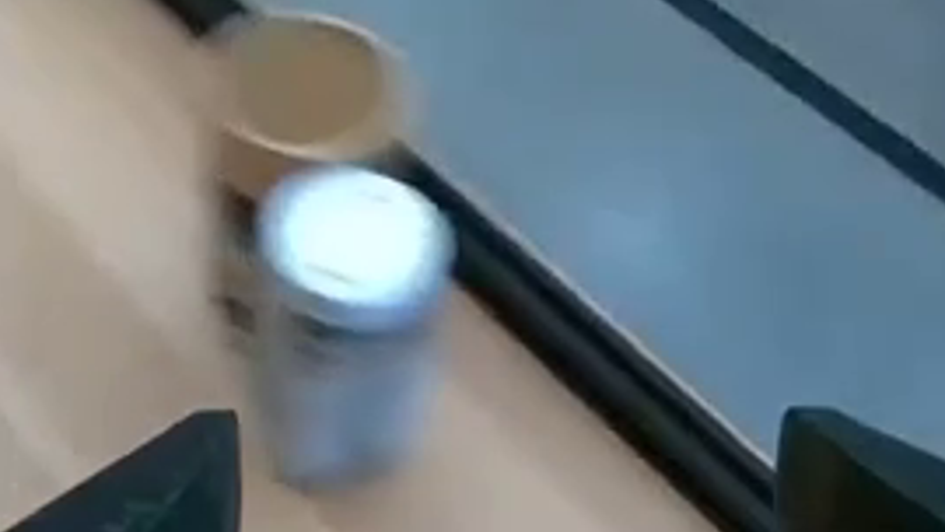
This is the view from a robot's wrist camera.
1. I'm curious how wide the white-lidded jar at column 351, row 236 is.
0.052 m.
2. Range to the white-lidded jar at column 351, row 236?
0.301 m.
